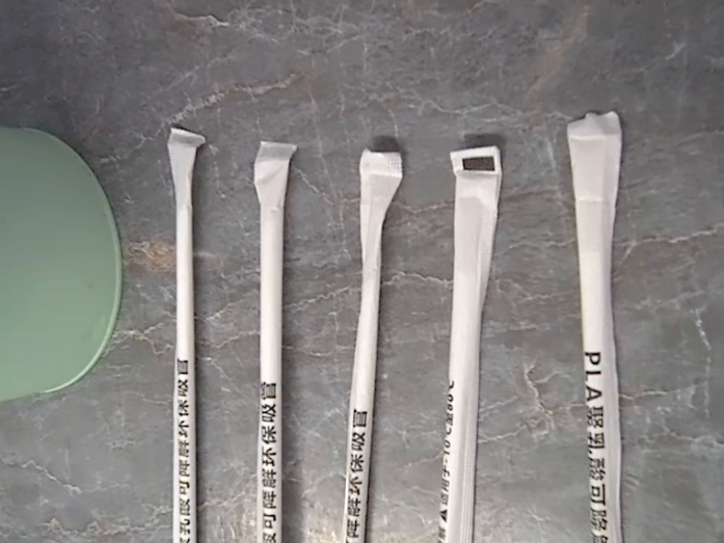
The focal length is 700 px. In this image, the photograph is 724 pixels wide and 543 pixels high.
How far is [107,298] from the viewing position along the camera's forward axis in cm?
28.3

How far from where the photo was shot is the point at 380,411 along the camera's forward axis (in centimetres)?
24.1

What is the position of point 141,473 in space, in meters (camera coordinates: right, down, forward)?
(-0.090, 0.079, 0.287)

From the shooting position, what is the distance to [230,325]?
0.871ft

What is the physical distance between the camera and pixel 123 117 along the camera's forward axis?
0.927 ft

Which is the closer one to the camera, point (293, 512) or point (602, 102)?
point (602, 102)

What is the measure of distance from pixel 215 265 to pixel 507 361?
11.5 centimetres

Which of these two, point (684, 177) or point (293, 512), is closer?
point (684, 177)

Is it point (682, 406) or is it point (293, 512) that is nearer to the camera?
point (682, 406)

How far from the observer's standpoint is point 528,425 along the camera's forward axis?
219 mm

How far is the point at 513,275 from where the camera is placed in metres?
0.22

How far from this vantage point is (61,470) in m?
0.30

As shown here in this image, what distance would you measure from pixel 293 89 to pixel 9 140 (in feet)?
0.36

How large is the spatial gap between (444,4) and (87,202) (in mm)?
152

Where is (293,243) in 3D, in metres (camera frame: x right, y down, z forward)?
(-0.024, -0.008, 0.253)

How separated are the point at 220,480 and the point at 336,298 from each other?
85mm

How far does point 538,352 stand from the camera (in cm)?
21.7

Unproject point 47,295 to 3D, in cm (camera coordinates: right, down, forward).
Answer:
(-11.2, 0.9, 25.5)

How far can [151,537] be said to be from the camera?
11.27 inches

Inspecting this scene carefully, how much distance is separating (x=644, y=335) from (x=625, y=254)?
0.076ft

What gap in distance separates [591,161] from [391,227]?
6.7 cm
